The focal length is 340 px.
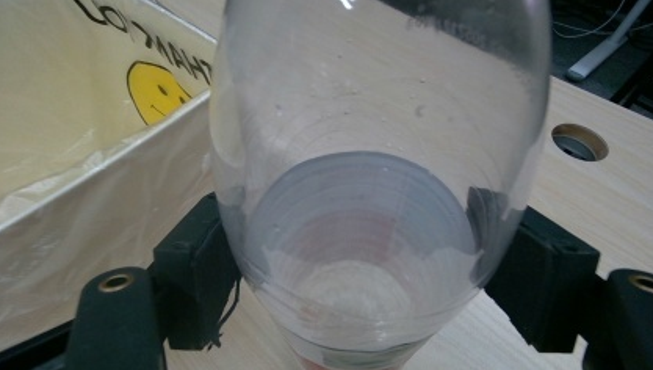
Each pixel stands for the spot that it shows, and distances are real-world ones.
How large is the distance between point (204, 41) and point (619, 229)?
32.3 centimetres

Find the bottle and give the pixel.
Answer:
(370, 177)

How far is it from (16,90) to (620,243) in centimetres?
43.1

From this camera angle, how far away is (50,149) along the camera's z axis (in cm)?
23.7

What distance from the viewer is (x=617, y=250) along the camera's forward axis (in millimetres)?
255

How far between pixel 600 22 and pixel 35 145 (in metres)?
2.248

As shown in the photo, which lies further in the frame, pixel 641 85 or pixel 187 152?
pixel 641 85

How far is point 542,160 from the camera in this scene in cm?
30.7

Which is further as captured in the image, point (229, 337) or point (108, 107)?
point (108, 107)

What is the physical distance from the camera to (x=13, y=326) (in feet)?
0.382

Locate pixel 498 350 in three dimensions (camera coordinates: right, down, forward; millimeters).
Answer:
(107, 103, 211)

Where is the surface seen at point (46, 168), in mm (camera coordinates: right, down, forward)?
(-200, -12, 240)

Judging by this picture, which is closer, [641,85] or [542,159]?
[542,159]

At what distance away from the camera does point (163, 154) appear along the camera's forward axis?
0.128 meters

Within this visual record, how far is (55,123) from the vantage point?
23.2 centimetres

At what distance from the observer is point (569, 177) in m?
0.295

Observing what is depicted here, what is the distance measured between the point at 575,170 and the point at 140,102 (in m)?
0.367

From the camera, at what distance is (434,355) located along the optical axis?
209 millimetres
